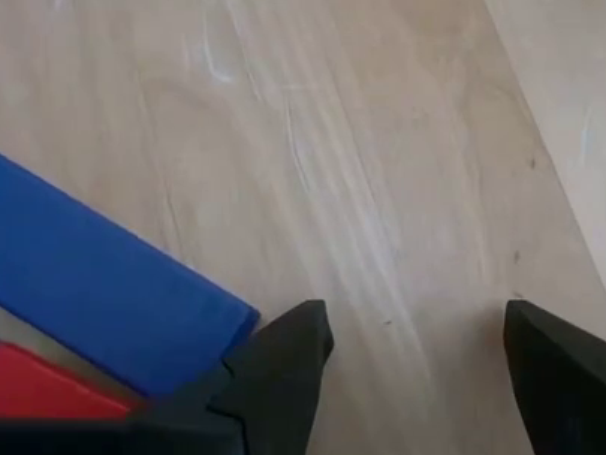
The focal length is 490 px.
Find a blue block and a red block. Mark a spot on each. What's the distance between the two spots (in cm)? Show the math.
Blue block: pixel (141, 315), depth ≈ 9.6 cm
Red block: pixel (17, 388), depth ≈ 8.5 cm
Offset across the image ≈ 2.0 cm
Depth offset = 9.6 - 8.5 = 1.1 cm
Straight-line distance = √(offset across the image² + depth offset²) = √(2.0² + 1.1²) = 2.3 cm
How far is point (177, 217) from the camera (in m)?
0.113
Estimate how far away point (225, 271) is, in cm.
11.2
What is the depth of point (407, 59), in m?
0.128
